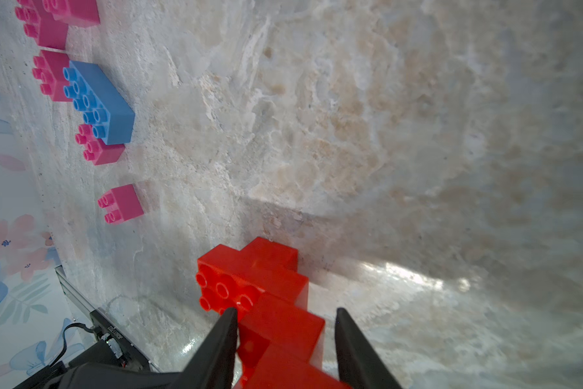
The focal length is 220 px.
Compared with the pink brick near x=101, y=153, the jaws are further to the right in the image.
Decreasing the gripper's distance from the blue brick near x=101, y=103 requires a lateral move to the left.
